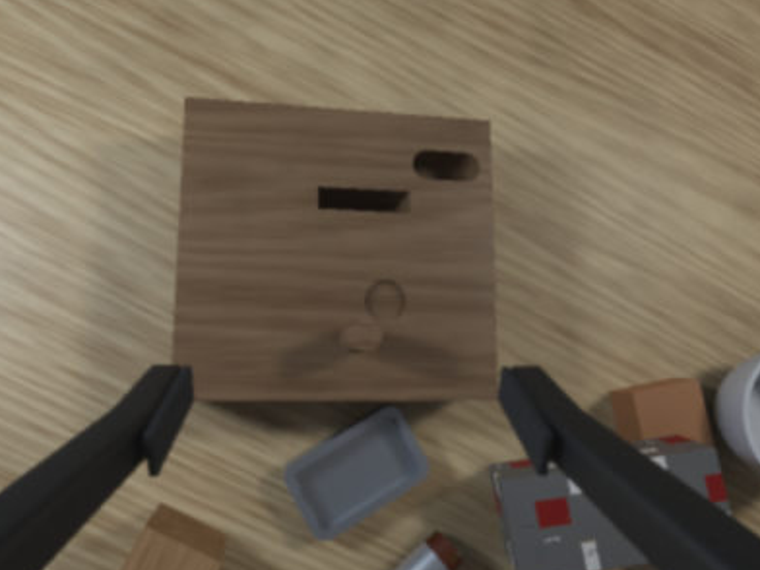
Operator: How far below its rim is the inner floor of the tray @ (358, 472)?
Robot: 0.011 m
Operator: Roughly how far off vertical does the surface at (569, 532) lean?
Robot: 75 deg
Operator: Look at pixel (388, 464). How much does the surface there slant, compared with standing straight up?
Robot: 90 deg
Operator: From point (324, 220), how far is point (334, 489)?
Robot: 0.180 m
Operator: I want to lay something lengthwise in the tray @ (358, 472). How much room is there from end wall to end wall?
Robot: 0.076 m
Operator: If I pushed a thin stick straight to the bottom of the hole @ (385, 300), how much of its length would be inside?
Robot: 0.003 m
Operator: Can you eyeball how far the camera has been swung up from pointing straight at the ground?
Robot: 14 deg
